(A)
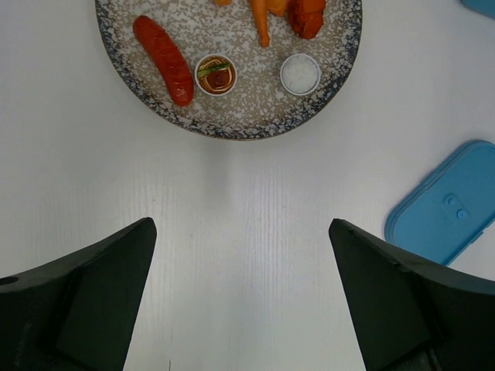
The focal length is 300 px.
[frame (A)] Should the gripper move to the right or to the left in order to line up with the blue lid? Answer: right
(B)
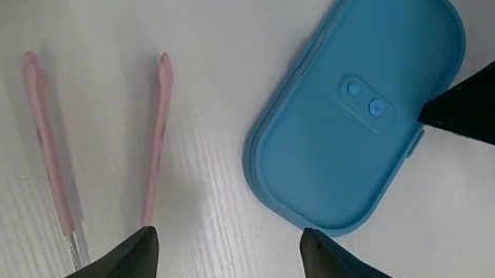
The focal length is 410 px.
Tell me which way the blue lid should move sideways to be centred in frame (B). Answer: left
